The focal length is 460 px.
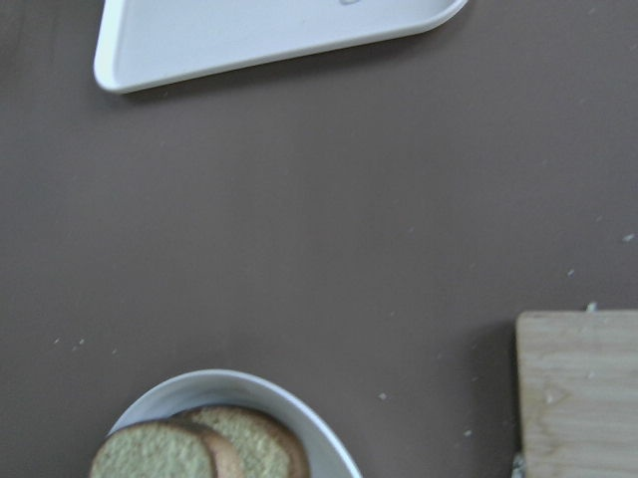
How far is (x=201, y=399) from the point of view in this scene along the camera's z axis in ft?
0.94

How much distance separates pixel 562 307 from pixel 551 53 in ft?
0.44

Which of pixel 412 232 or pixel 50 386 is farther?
pixel 50 386

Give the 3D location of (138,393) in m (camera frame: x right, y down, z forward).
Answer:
(-0.122, 0.104, 0.307)

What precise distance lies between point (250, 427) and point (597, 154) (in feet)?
0.76

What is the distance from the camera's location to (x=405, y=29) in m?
0.28

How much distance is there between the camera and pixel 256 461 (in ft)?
0.80

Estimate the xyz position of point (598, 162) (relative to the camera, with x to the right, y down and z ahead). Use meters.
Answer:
(0.138, -0.037, 0.227)

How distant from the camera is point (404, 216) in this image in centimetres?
26.0

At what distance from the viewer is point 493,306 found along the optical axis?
0.23m

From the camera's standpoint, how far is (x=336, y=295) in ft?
0.88

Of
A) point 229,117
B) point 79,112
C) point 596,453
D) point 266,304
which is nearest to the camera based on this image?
point 596,453

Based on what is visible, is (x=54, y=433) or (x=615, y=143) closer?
(x=615, y=143)

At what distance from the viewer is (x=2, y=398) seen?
0.36m

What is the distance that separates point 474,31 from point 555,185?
4.02 inches

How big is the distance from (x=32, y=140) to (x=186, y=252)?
0.672 ft

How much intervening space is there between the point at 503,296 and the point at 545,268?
2.4cm

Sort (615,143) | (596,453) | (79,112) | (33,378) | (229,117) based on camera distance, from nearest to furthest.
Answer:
(596,453) < (615,143) < (229,117) < (33,378) < (79,112)

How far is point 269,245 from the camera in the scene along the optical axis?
11.43 inches

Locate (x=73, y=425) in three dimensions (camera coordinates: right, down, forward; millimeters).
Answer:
(-174, 133, 324)

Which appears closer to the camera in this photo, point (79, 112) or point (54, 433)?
point (54, 433)

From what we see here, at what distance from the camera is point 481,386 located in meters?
0.23

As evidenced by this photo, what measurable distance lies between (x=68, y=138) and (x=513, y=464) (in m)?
0.39
